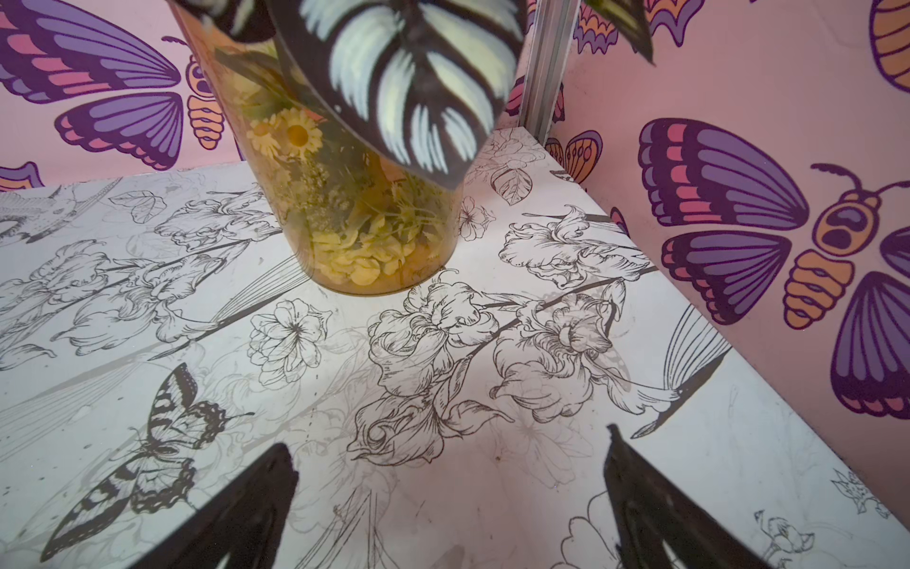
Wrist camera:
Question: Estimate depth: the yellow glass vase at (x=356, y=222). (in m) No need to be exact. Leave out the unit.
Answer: 0.20

